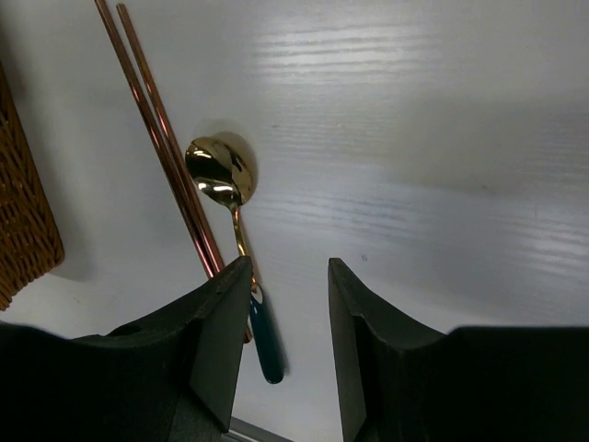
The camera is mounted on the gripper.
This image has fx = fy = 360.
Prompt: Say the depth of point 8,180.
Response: I'd estimate 0.272 meters.

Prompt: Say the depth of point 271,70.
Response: I'd estimate 0.178 meters.

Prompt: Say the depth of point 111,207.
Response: I'd estimate 0.273 meters.

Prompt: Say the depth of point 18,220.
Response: I'd estimate 0.281 meters.

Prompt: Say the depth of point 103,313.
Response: I'd estimate 0.344 meters.

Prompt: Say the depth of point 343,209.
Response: I'd estimate 0.193 meters.

